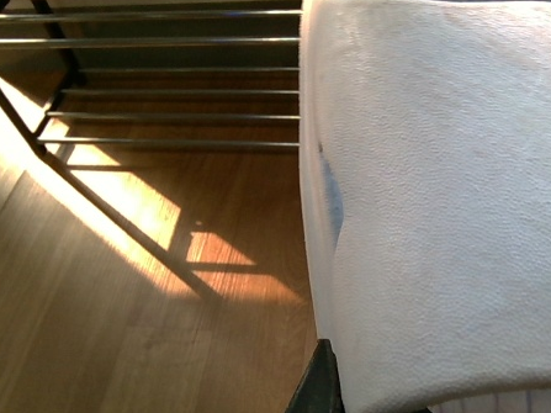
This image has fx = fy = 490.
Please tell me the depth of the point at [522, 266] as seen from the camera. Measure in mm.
68 millimeters

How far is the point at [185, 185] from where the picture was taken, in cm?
73.2 centimeters

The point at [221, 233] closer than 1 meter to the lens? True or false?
true

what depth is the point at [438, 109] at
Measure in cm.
8.5 centimeters

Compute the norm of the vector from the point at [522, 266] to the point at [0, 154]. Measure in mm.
895 millimeters

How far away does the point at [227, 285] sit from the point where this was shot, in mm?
617 millimeters

